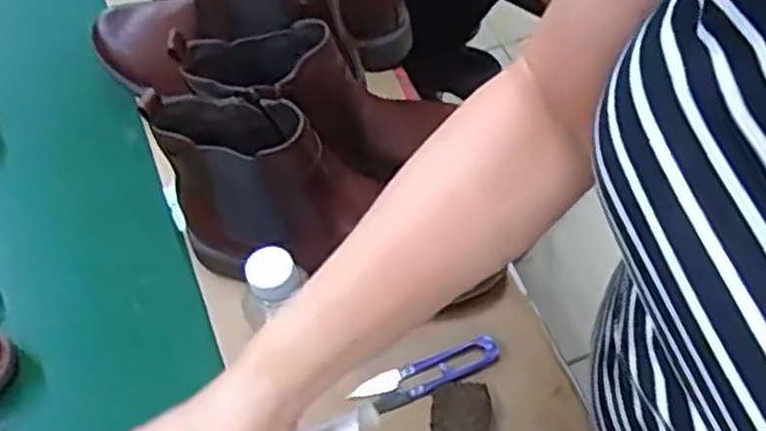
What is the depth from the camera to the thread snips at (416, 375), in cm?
59.1
